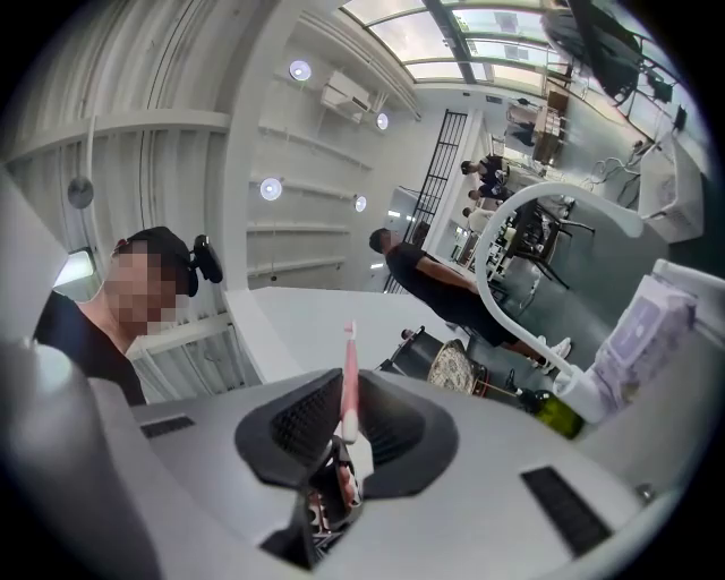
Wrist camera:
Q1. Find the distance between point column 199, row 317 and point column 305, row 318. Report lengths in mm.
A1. Around 1464 mm.

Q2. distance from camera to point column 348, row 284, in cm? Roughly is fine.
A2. Roughly 804 cm.

